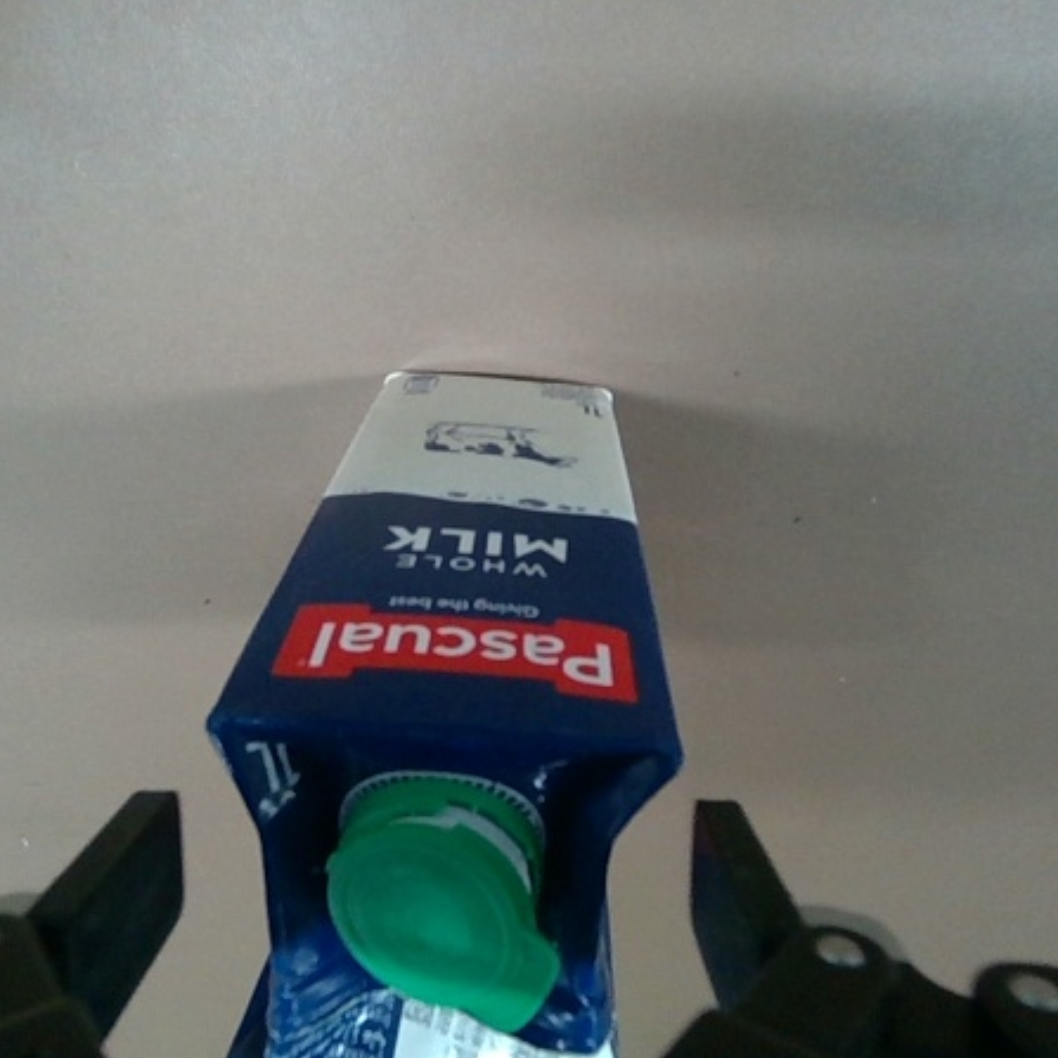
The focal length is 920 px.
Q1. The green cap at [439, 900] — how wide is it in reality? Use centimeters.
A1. 3.0

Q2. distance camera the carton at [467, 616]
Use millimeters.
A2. 159

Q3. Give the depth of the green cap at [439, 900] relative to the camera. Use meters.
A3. 0.124

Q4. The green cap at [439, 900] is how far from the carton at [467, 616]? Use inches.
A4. 1.9

